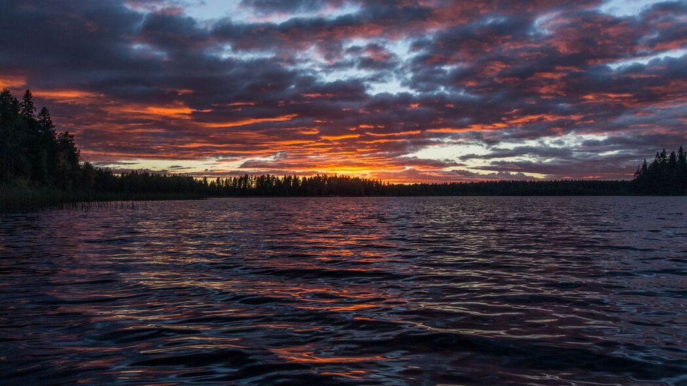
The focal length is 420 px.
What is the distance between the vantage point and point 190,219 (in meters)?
44.1

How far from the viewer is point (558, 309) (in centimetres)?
928

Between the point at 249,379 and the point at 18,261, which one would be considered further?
the point at 18,261

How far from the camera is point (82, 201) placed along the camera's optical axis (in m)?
77.6

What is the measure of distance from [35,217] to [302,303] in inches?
1723

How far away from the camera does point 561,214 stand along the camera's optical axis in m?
53.2

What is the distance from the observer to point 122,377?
5504 millimetres

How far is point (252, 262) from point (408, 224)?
77.1 ft

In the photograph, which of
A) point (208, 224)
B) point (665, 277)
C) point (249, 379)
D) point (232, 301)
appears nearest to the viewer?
point (249, 379)

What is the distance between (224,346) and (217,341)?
12.0 inches

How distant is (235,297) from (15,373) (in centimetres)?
506

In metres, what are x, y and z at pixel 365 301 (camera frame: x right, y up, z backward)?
(0.52, -2.61, -10.05)

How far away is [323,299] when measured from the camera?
1020 centimetres

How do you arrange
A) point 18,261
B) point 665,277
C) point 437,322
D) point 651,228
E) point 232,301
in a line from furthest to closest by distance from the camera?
point 651,228
point 18,261
point 665,277
point 232,301
point 437,322

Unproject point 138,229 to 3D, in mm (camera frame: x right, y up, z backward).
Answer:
(-15253, -2705, -31062)

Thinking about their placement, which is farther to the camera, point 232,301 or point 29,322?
point 232,301

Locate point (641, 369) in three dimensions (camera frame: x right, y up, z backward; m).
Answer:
(4.27, -2.54, -5.98)

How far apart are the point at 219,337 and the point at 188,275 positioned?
6.73 m

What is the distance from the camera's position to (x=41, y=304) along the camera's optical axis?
9.50 meters

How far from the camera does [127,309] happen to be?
9109mm

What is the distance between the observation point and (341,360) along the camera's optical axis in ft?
20.3

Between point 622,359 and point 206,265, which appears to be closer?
point 622,359

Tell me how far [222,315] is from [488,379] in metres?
5.41
